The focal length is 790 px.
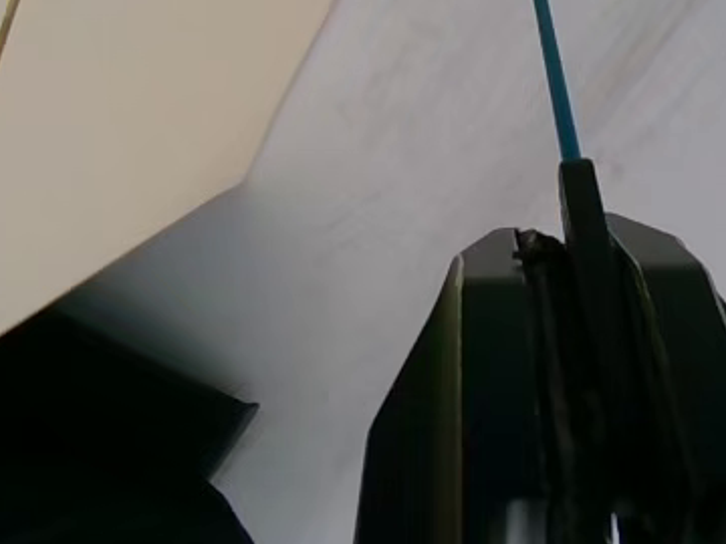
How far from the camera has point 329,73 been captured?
0.668 m

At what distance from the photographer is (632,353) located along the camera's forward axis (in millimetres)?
69

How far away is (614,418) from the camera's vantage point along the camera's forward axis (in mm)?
67

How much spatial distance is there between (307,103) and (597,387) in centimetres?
64.6

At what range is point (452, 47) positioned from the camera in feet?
2.071

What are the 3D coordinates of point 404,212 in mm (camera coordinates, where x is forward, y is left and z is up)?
(724, -39, 55)

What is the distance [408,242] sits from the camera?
0.739m

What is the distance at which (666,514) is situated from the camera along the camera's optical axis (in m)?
0.061

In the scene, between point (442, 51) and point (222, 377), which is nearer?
point (442, 51)

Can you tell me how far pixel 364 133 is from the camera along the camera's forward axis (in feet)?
2.281

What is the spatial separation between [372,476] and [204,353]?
0.832 metres

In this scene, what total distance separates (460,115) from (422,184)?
0.075 metres

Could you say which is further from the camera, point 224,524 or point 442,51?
point 224,524

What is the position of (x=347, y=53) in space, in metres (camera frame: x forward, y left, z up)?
(0.653, 0.012, 0.182)

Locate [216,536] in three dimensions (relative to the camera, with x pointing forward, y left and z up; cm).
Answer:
(86.0, 14.9, -27.4)

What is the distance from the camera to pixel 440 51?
636 mm

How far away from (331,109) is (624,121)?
25.1 cm

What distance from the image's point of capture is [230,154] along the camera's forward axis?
2.181ft
